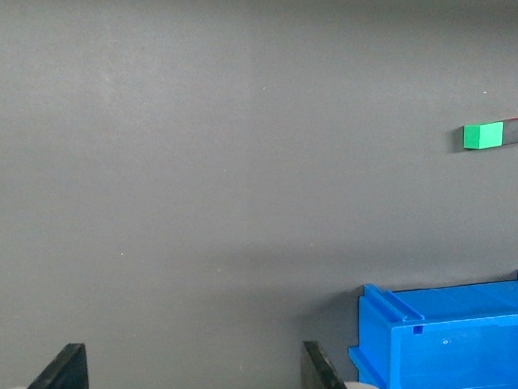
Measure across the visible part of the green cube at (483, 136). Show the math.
True size: about 3.7 cm
Endpoints: (482, 123), (485, 147)
Size in pixels = sqrt((485 - 482)^2 + (147 - 123)^2) = 24 px
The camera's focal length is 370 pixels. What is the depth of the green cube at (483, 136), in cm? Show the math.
Depth = focal length * true size / size in pixels = 370 * 3.7 / 24 = 57.0 cm
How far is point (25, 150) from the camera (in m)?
0.55
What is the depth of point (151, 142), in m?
0.56
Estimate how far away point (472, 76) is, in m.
0.56
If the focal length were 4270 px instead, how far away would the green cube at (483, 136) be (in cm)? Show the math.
Depth = focal length * true size / size in pixels = 4270 * 3.7 / 24 = 658.3 cm
